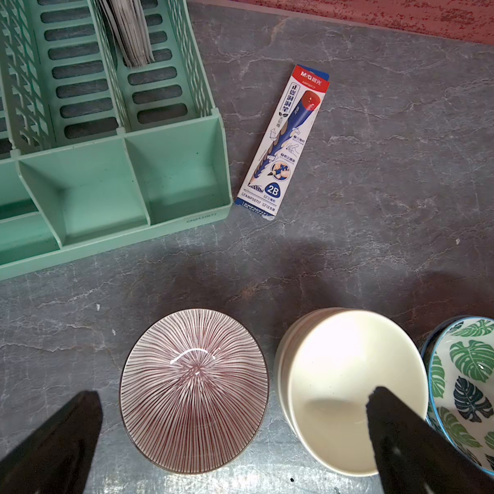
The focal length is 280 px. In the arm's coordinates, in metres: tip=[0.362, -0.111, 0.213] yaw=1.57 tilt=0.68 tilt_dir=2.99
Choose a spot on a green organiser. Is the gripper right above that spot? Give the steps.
Green organiser: pixel (75, 148)
Where the gripper would land: (210, 342)
Offset right in the image ~ -0.110 m
Offset up in the image ~ 0.144 m
Image right, in the arm's axes = (cos(yaw), sin(yaw)) = (cos(1.57), sin(1.57)) = (0.001, 1.000)
Image up, in the arm's axes = (-sin(yaw), cos(yaw)) = (-1.000, 0.001)
Move = offset right * image right + offset up * image up = -0.110 * (0.001, 1.000) + 0.144 * (-1.000, 0.001) = (-0.144, -0.110) m
New position = tip + move = (0.362, -0.111) + (-0.144, -0.110) = (0.218, -0.221) m
Length of the move = sqrt((-0.144)**2 + (-0.110)**2) = 0.181 m
Lined up (within 0.02 m)? 0.181 >= 0.02, so no
